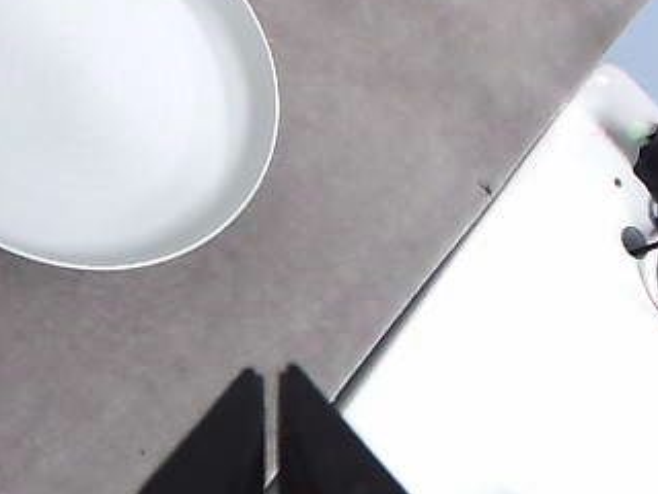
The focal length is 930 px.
If you stretched a string from the plate at 66,73 straight to point 77,480, how long would it be? 17.5 cm
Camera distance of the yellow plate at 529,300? not in the image
